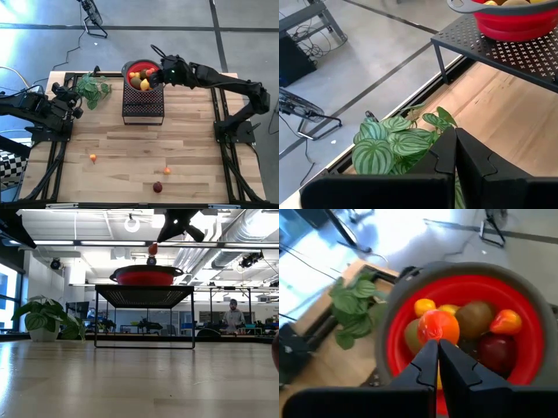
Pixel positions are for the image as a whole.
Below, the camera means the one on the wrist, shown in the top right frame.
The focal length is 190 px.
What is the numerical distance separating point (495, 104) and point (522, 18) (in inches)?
7.75

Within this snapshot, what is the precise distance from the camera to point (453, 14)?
8.499 ft

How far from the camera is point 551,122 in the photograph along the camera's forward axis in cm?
33.9

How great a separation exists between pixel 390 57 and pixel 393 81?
47.3 centimetres

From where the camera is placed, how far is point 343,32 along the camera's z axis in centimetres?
313.4

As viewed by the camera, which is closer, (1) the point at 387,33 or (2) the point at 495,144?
(2) the point at 495,144

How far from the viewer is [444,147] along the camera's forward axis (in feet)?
0.253

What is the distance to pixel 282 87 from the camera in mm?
2515

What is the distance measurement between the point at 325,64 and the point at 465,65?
8.385ft

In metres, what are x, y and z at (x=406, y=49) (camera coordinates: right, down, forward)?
(-0.146, -0.666, 2.311)

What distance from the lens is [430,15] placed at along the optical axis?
272.6cm

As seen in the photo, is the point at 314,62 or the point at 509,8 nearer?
the point at 509,8

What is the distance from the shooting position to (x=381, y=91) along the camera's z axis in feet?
6.282

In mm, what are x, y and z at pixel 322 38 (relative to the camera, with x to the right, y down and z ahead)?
(-1455, -1013, 3000)

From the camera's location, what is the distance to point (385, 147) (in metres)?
0.246

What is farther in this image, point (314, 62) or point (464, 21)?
point (314, 62)

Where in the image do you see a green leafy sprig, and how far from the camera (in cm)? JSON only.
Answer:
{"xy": [397, 142], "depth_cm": 25.1}

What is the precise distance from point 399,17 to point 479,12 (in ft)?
9.849
